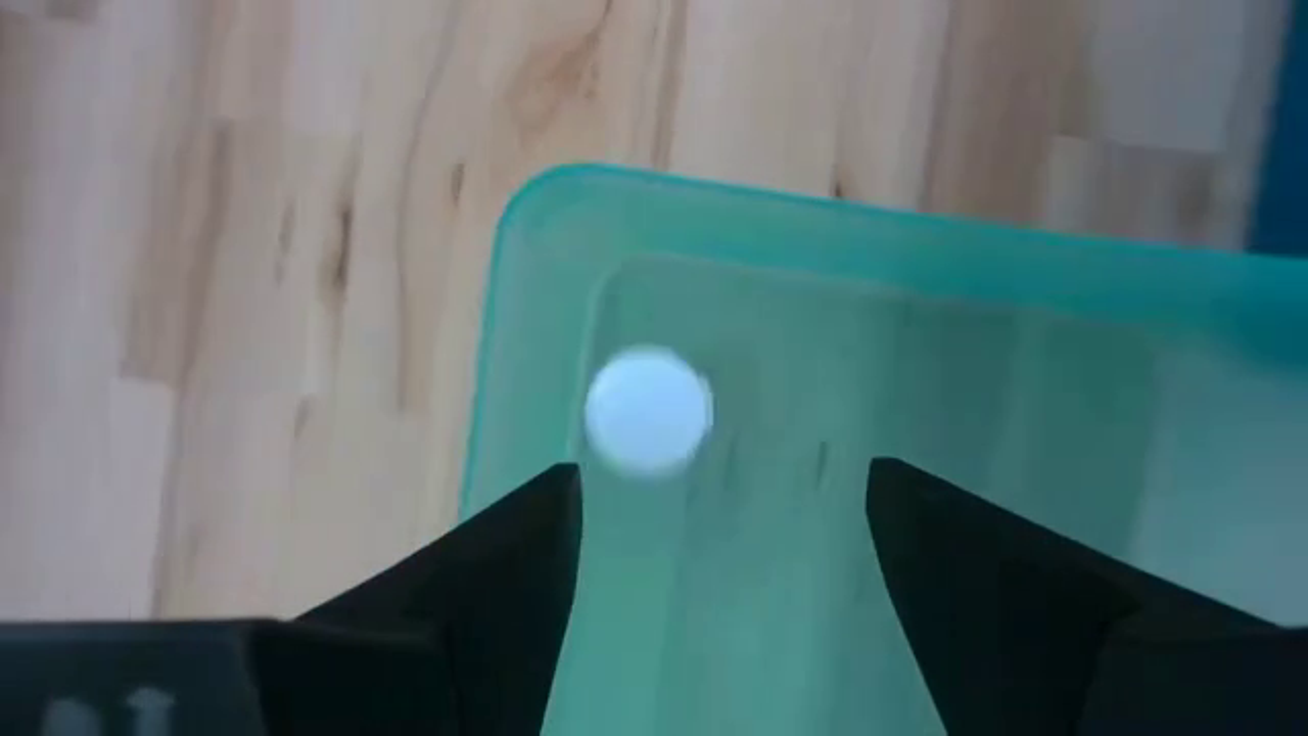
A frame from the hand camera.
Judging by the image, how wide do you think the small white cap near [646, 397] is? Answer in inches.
That'd be about 1.0 in.
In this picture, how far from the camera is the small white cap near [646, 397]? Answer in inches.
That's 5.5 in.
